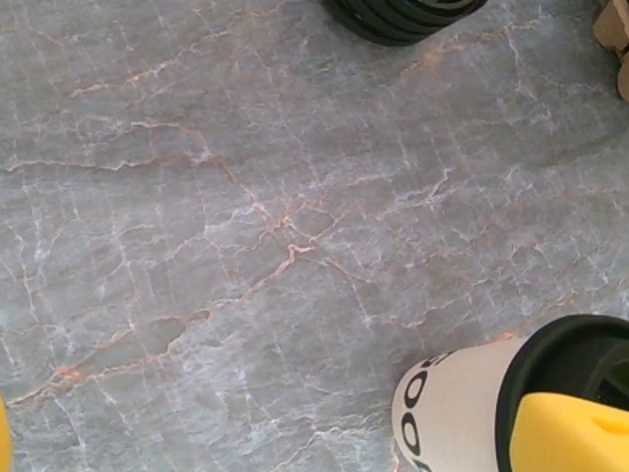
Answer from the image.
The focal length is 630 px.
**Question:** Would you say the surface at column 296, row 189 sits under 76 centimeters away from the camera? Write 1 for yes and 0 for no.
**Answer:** 1

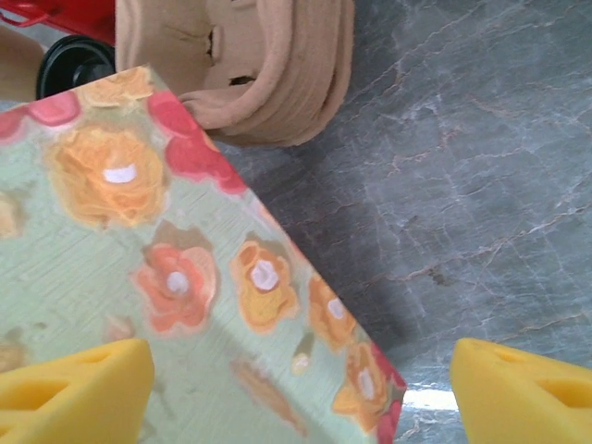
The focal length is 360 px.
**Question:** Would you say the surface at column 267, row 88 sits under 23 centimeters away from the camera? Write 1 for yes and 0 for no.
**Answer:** 1

